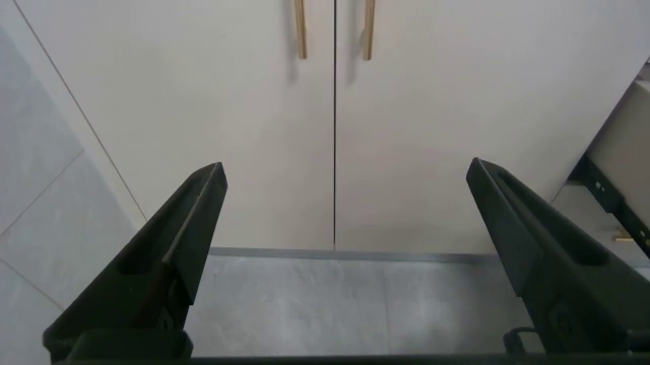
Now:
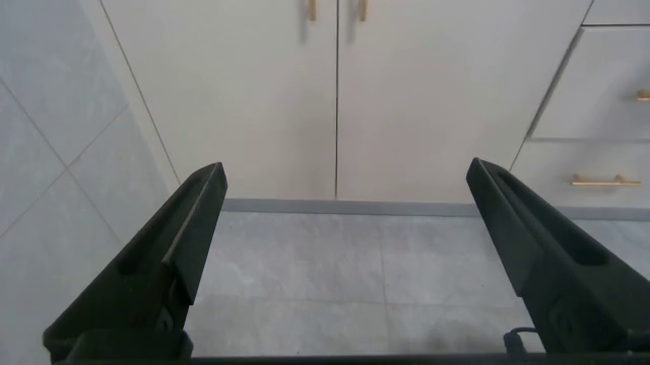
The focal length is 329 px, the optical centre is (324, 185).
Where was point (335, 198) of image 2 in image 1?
[334, 248]
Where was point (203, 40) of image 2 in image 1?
[167, 78]
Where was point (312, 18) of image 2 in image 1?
[303, 56]
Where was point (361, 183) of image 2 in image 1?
[363, 233]
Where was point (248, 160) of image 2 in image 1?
[231, 209]
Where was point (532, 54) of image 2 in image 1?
[581, 97]
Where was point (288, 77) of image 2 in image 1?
[275, 122]
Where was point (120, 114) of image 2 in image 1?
[72, 163]
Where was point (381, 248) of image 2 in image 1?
[386, 304]
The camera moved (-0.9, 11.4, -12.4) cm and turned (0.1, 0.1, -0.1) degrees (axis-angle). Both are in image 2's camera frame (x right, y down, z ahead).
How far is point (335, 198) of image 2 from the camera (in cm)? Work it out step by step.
Match in image 1: (334, 248)
Lens distortion: small
With the camera's turn undone = (334, 248) rotated by (-0.1, -0.1, 0.1) degrees = (333, 249)
Shift in y = 249 - 198 = 51 px
Pixels from centre = 249 - 185 = 64 px
Depth = (focal length * move down - pixels from centre * move ahead) / shift = (329 * 11.4 - 64 * (-12.4)) / 51 = (3750.6 - (-793.6)) / 51 = 4544.2 / 51 = 89.1 cm
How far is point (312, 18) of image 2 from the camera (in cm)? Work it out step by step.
Match in image 1: (303, 56)
Lens distortion: small
With the camera's turn undone = (303, 56) rotated by (-0.1, -0.1, 0.1) degrees = (303, 57)
Shift in y = 57 - 18 = 39 px
Pixels from centre = 57 - 185 = -128 px
Depth = (focal length * move down - pixels from centre * move ahead) / shift = (329 * 11.4 - (-128) * (-12.4)) / 39 = (3750.6 - 1587.2) / 39 = 2163.4 / 39 = 55.5 cm
